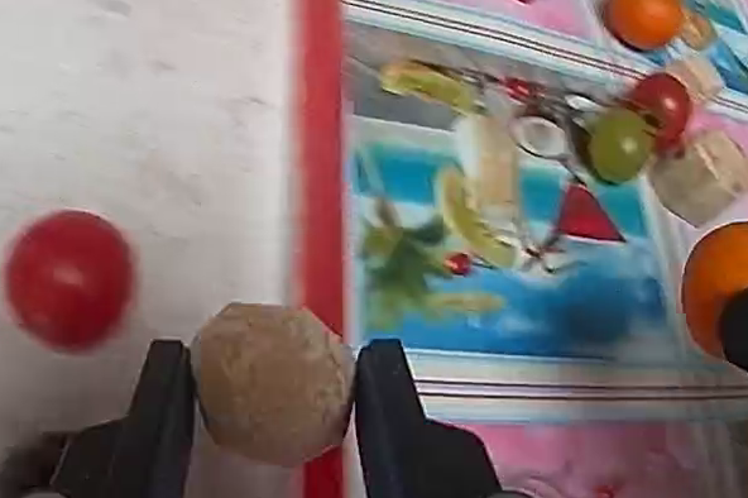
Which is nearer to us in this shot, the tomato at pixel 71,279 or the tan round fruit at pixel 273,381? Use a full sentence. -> Between the tomato at pixel 71,279 and the tan round fruit at pixel 273,381, the one closer to the camera is the tan round fruit.
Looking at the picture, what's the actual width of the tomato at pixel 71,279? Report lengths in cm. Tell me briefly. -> The tomato at pixel 71,279 is approximately 3.0 centimeters in width.
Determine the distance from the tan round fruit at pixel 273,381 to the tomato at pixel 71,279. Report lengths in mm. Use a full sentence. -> The segment joining the tan round fruit at pixel 273,381 and the tomato at pixel 71,279 has a length of 72 millimeters.
